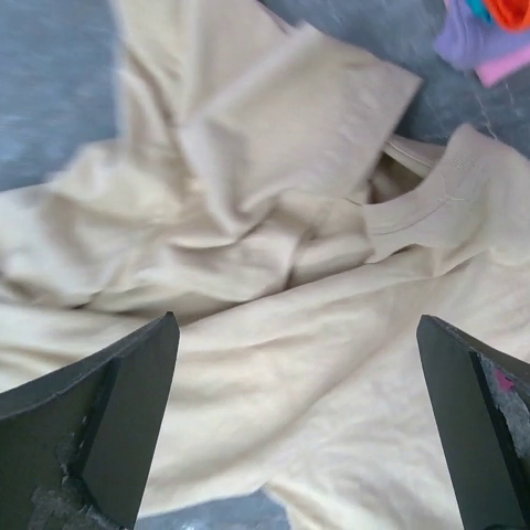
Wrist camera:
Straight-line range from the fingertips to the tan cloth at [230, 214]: 4 inches.
